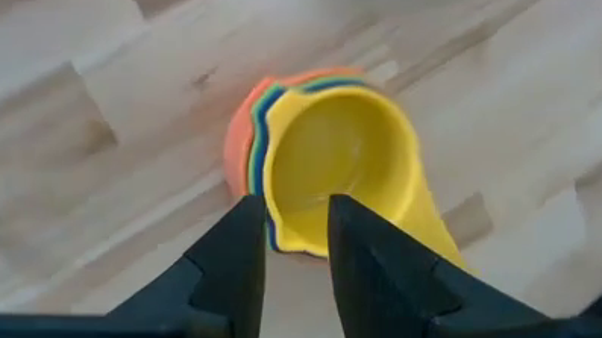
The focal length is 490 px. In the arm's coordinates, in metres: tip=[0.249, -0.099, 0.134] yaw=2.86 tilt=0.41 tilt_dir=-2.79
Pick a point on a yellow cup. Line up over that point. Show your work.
Yellow cup: pixel (334, 167)
Going straight down, the gripper lands at: (181, 141)
Gap right in the image ≈ 0.066 m
Gap up in the image ≈ -0.011 m
Image right, in the arm's axes = (cos(yaw), sin(yaw)) = (cos(2.86), sin(2.86)) = (-0.961, 0.278)
Image up, in the arm's axes = (-sin(yaw), cos(yaw)) = (-0.278, -0.961)
Move = gap right * image right + gap up * image up = 0.066 * (-0.961, 0.278) + (-0.011) * (-0.278, -0.961) = (-0.060, 0.029) m
Target = tip + move = (0.249, -0.099) + (-0.060, 0.029) = (0.189, -0.070) m
Length of the move = sqrt((-0.060)^2 + 0.029^2) = 0.067 m
Lined up before the move (within 0.02 m)? 0.067 >= 0.02, so no
